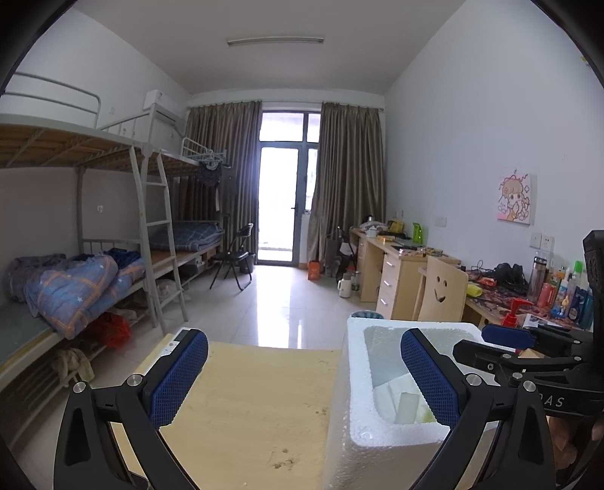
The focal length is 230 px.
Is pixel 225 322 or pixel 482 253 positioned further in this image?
pixel 225 322

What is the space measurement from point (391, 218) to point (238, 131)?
9.006 feet

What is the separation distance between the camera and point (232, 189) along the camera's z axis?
3.307 m

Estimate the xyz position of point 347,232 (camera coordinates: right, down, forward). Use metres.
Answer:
(0.660, -0.454, 3.500)

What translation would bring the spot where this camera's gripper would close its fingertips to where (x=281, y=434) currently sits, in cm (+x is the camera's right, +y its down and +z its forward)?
(-3.0, 19.8, 12.1)

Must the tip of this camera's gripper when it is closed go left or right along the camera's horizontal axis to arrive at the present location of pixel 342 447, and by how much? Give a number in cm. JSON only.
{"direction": "right", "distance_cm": 2.6}

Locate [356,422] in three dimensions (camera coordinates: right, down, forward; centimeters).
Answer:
(3.3, 10.1, 11.9)

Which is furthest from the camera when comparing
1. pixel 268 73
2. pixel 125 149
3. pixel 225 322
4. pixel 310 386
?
pixel 268 73

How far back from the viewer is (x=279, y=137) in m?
3.412

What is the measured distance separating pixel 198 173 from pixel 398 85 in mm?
3074

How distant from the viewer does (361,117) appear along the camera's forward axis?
3150 mm

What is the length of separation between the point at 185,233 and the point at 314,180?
6.891ft

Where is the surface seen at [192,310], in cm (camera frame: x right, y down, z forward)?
(-108.9, 46.5, 205.7)

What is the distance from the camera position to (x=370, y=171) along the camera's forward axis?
334.9cm

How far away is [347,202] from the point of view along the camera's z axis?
3.428 meters

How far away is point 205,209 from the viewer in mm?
3476

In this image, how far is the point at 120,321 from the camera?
1245 mm

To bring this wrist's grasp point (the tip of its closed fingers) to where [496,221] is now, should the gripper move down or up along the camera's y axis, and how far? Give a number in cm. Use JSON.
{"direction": "up", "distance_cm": 30.5}

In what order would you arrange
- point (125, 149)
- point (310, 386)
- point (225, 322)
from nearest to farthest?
point (310, 386) → point (125, 149) → point (225, 322)

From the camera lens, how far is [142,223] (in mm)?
1322

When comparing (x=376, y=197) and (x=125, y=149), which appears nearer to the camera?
(x=125, y=149)

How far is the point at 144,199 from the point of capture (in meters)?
1.351

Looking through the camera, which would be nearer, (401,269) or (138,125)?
(401,269)

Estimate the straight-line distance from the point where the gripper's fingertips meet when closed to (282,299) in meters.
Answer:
2.425

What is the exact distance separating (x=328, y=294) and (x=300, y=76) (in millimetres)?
3290

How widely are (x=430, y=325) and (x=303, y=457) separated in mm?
231

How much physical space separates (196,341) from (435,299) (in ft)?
3.734
